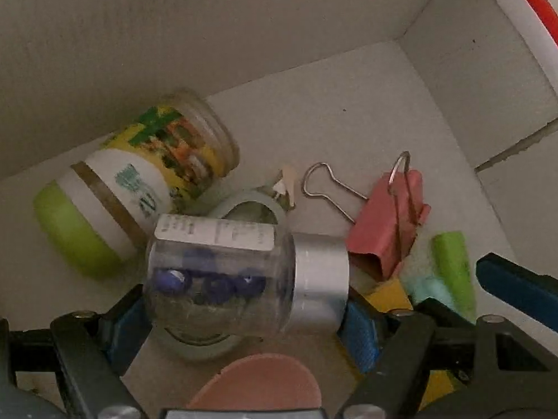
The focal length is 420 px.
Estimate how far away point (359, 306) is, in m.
0.12
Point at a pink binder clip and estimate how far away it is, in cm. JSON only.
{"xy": [381, 238], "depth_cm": 17.7}
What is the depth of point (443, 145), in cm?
22.5
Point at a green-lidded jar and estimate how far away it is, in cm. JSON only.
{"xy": [102, 210], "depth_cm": 13.9}
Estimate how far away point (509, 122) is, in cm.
18.5
